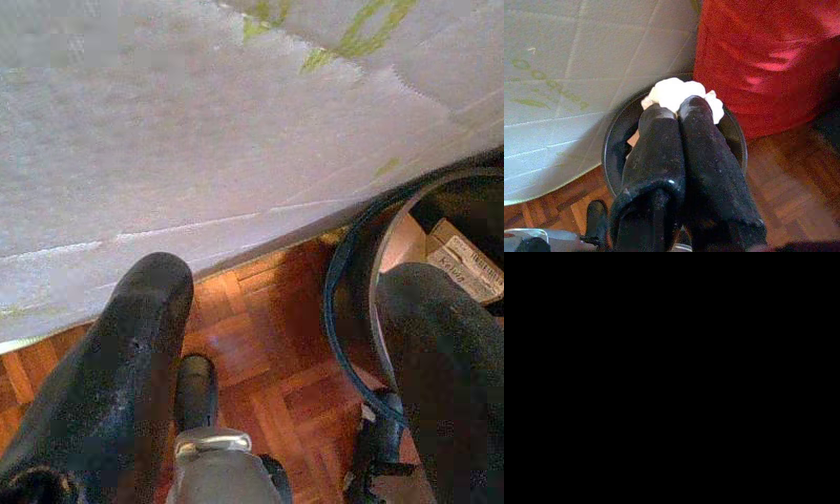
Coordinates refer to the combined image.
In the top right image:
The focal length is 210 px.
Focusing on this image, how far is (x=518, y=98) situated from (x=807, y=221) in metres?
0.696

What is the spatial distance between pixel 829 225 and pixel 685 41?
582 mm

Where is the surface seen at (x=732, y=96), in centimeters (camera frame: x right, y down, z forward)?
(10.9, -4.9, 38.3)

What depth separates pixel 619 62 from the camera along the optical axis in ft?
1.155

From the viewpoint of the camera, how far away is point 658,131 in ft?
0.216

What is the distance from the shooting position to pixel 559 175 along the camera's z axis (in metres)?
0.616

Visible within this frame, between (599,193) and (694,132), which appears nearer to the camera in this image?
(694,132)

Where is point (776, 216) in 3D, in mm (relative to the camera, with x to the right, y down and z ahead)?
(284, 255, 576)

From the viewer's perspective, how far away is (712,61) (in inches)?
12.51

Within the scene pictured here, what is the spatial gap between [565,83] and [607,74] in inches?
2.70

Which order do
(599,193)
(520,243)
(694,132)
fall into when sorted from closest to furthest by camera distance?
(694,132), (520,243), (599,193)

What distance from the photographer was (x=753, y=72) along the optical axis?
1.011 feet

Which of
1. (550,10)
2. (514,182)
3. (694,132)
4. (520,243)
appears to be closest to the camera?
(694,132)

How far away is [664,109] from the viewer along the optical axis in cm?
8.5

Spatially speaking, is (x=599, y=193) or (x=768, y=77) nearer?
(x=768, y=77)

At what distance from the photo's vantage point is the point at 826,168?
1.903 ft

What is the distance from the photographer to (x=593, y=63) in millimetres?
323

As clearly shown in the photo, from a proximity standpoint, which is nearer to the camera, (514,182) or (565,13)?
(565,13)

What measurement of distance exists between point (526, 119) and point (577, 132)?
122 millimetres

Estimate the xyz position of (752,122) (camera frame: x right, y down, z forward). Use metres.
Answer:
(0.195, -0.001, 0.513)

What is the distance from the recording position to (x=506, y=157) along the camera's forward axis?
1.343ft

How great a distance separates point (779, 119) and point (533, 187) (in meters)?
0.691

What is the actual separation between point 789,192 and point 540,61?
25.34 inches
